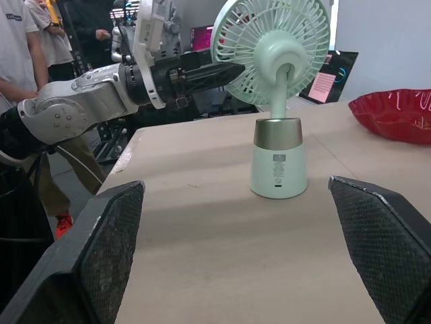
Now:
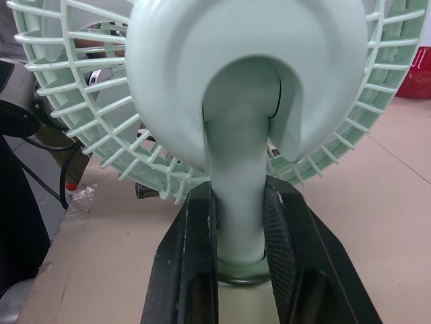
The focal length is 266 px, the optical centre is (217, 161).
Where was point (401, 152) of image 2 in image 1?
hidden
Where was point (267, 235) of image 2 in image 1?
on the gripper
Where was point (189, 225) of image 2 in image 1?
on the gripper
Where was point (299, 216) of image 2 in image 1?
on the gripper
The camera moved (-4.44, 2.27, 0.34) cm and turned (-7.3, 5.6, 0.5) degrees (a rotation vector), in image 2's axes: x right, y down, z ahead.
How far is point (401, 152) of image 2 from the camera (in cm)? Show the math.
Same point in image 1: hidden, so can't triangulate
Depth: about 34.0 cm
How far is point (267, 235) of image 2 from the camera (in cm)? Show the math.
Same point in image 1: it moves with the camera, so can't triangulate
Depth: about 7.9 cm
